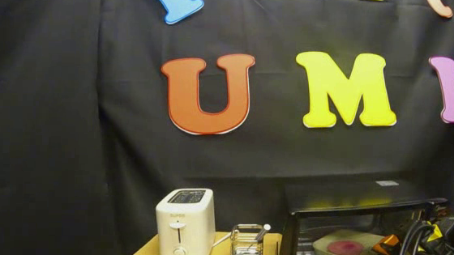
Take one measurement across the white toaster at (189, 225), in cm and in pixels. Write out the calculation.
Real size ≈ 12.4 cm
Opposite edges: (157, 225), (214, 225)
Size in the image = 214 − 157 = 57 px
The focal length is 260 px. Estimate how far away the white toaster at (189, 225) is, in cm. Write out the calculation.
Depth = focal length × real size / size in the image = 260 × 12.4 / 57 = 56.6 cm
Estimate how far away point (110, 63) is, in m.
0.793
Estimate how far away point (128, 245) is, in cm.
86.0
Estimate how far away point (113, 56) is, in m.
0.793
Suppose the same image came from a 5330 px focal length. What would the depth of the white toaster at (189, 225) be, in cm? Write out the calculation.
Depth = focal length × real size / size in the image = 5330 × 12.4 / 57 = 1159.5 cm
